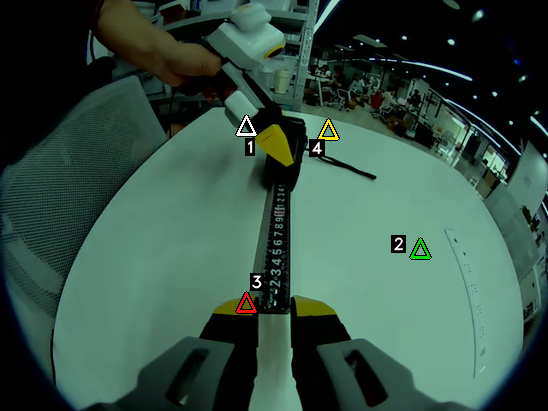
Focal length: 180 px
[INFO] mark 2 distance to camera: 0.199 m
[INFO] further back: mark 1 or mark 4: mark 4
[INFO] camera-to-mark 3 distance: 0.090 m
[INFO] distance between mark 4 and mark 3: 0.481 m
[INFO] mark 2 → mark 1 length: 0.287 m
